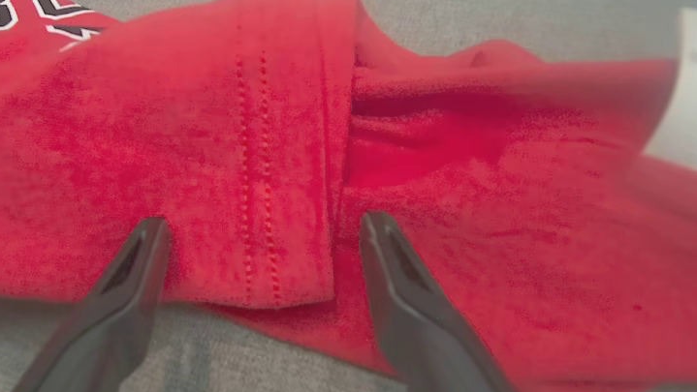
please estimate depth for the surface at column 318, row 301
The distance between the lens and the surface at column 318, row 301 is 11.2 centimeters.
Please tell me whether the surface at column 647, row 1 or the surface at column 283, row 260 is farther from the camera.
Of the pair the surface at column 647, row 1 and the surface at column 283, row 260, the one farther out is the surface at column 647, row 1.
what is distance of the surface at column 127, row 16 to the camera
Looking through the camera, the surface at column 127, row 16 is about 19.3 centimeters away.
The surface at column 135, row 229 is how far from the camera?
The camera sees the surface at column 135, row 229 at a depth of 9.3 centimeters.
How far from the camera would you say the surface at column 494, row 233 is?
The scene depth at the surface at column 494, row 233 is 11.0 centimeters.
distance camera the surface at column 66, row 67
Seen from the camera, the surface at column 66, row 67 lies at a depth of 9.7 centimeters.
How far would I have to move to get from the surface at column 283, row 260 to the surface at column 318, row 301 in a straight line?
A straight line from the surface at column 283, row 260 to the surface at column 318, row 301 would be 1.6 centimeters long.
